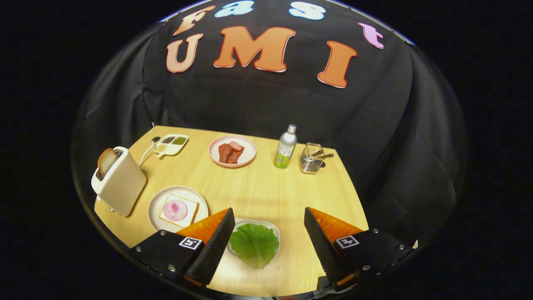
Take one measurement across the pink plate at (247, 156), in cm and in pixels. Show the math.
True size ≈ 20.8 cm
Opposite edges: (210, 157), (255, 145)
Apparent size = √((255 - 210)² + (157 - 145)²) = 47 px
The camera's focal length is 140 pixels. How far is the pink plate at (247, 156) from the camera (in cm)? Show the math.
Depth = focal length · true size / apparent size = 140 · 20.8 / 47 = 62.0 cm
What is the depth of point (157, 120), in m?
0.80
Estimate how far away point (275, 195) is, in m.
0.43
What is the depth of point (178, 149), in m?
0.52
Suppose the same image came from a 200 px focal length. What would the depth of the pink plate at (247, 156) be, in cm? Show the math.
Depth = focal length · true size / apparent size = 200 · 20.8 / 47 = 88.5 cm
